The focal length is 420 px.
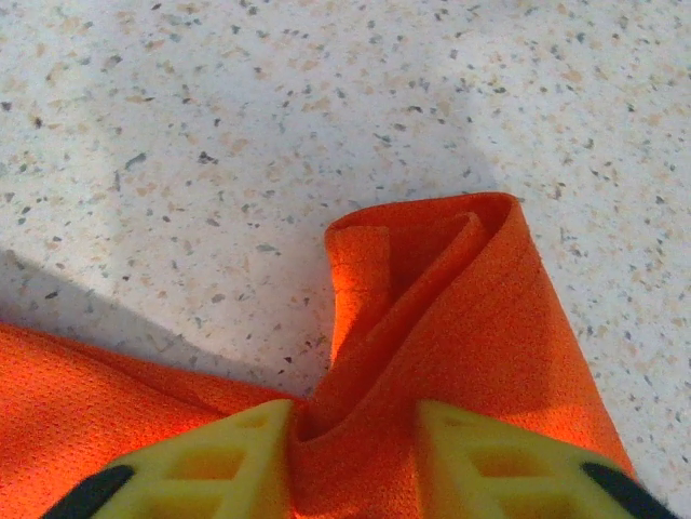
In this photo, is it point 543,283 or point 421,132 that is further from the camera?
point 421,132

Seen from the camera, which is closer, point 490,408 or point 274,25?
point 490,408

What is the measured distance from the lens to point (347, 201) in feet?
0.393

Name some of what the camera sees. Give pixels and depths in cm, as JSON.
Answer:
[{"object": "orange cloth", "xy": [464, 314], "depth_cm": 9.7}]

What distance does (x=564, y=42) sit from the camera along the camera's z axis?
13.5 cm

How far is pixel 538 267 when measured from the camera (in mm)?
105

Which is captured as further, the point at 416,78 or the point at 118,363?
the point at 416,78

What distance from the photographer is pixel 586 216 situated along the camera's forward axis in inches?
5.15

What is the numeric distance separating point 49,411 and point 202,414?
35mm

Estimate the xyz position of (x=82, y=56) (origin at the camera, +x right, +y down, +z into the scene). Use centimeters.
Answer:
(-7.1, -5.6, 11.3)

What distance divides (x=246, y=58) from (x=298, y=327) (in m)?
0.077

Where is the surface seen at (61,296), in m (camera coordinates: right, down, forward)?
(-0.073, 0.008, 0.107)

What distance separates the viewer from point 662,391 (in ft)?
0.424

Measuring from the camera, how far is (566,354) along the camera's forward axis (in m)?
0.103

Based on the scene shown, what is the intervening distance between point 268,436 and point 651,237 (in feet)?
0.433

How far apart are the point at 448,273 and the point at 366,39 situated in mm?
75

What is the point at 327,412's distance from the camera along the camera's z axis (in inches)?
3.67

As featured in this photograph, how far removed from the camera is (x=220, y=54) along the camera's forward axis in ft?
0.389
